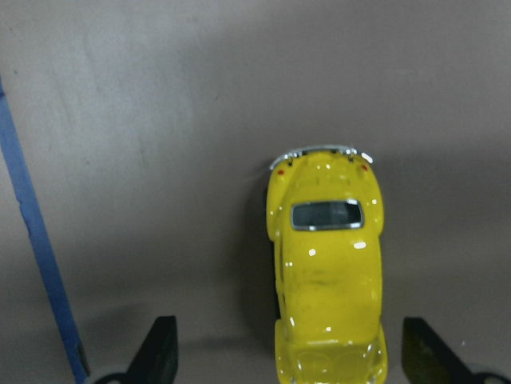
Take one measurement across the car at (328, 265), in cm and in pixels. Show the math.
Real size: about 4.1 cm
Edge pixels: (274, 267), (380, 264)
Apparent size = sqrt((380 - 274)^2 + (267 - 264)^2) = 106 px
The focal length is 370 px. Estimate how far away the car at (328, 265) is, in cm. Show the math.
Depth = focal length * real size / apparent size = 370 * 4.1 / 106 = 14.3 cm
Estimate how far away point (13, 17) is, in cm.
15.9
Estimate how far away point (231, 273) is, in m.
0.18
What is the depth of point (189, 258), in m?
0.18
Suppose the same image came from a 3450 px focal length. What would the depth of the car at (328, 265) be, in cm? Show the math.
Depth = focal length * real size / apparent size = 3450 * 4.1 / 106 = 133.4 cm
